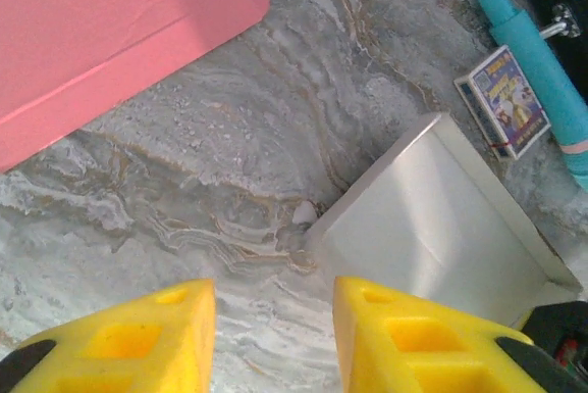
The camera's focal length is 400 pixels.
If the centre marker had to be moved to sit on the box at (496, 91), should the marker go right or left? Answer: right
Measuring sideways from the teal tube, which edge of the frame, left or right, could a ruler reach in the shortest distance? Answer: right
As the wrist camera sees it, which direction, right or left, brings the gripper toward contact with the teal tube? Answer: right
